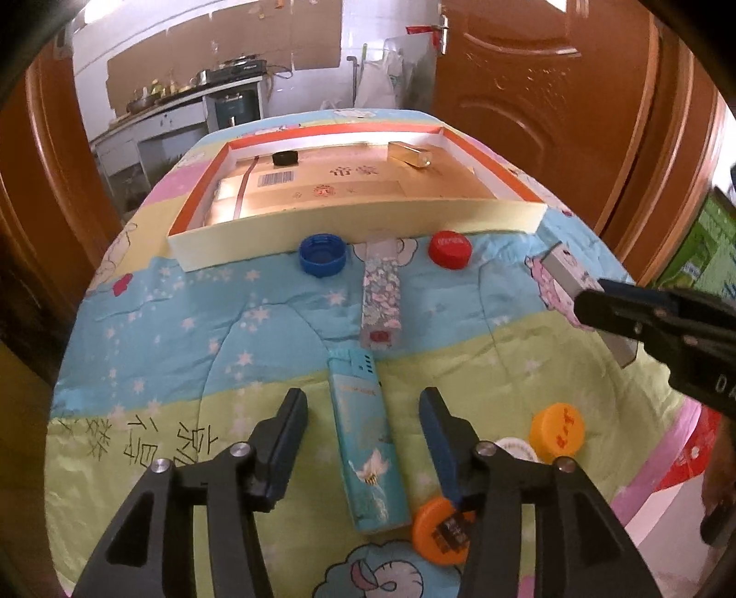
Say how far point <588, 352> is from point <473, 343>. Report lengths in centimeters.
8.8

From this vantage point, how far off is point <467, 278> (centimeters)?
17.5

Compare the depth of point <281, 431> and point <473, 343>; which is closer to the camera?
point <281, 431>

Point <348, 332> is how far from the camera (centimeters)?
14.9

Find the distance between point <588, 352> and the camera. Report lengths in centimeters.
14.2

